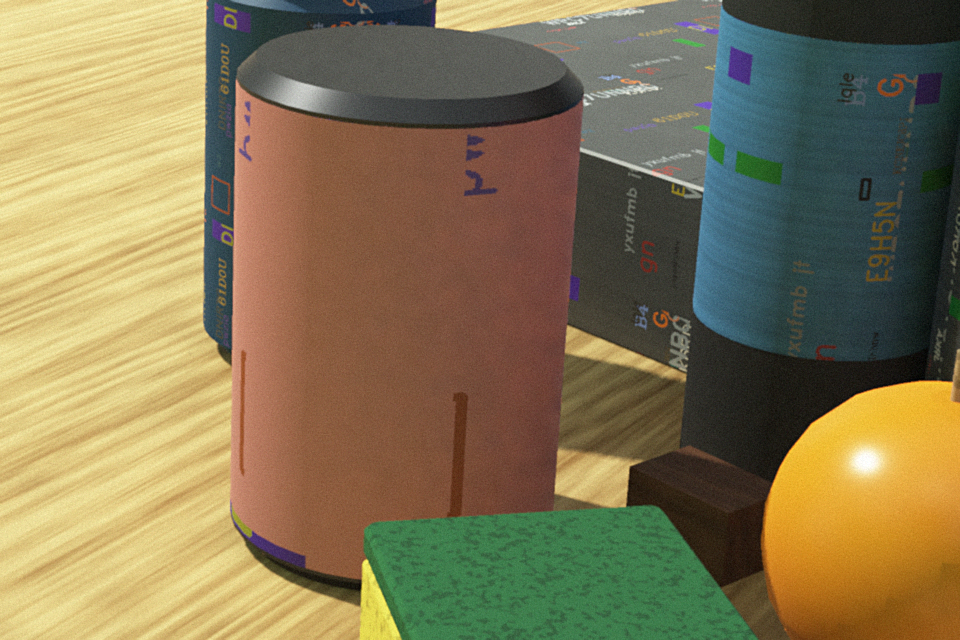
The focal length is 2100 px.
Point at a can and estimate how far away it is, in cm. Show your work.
Location: (397, 284)
Opposite edges: (233, 304), (567, 312)
Size in the image = sqrt((567 - 233)^2 + (312 - 304)^2) = 334 px
Real size: about 7.2 cm
Distance from the camera = focal length * real size / size in the image = 2100 * 7.2 / 334 = 45.3 cm
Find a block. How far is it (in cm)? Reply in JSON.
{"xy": [707, 508], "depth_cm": 46.3}
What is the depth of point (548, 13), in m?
1.023
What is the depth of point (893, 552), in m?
0.386
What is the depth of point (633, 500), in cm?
48.0
